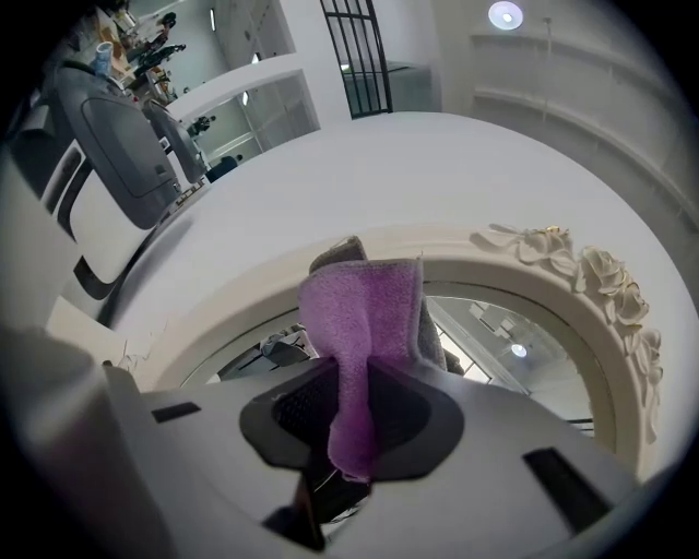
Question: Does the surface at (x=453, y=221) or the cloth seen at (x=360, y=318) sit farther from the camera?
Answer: The surface at (x=453, y=221)

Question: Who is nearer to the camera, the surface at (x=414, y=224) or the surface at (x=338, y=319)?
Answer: The surface at (x=338, y=319)

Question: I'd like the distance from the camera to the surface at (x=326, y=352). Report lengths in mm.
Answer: 99 mm

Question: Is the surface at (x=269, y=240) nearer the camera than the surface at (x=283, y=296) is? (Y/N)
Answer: N

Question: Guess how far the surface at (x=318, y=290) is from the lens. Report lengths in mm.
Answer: 103 mm

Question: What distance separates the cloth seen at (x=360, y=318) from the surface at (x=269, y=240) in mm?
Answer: 153 mm

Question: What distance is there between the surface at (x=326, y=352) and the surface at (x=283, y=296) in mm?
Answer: 67 mm

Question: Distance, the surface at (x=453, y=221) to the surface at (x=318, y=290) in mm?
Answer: 140 mm

